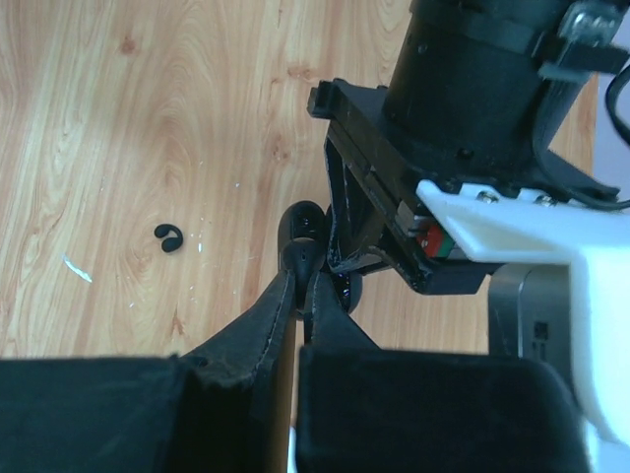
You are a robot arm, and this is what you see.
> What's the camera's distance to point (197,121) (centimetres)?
I'd estimate 40.8 cm.
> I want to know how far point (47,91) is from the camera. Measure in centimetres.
36.8 cm or so.
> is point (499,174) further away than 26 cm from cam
No
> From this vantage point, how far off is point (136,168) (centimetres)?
The camera is 38.7 cm from point (136,168).
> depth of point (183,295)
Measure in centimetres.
Estimated at 39.4 cm.
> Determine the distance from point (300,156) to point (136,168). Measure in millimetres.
Straight line: 160 mm.
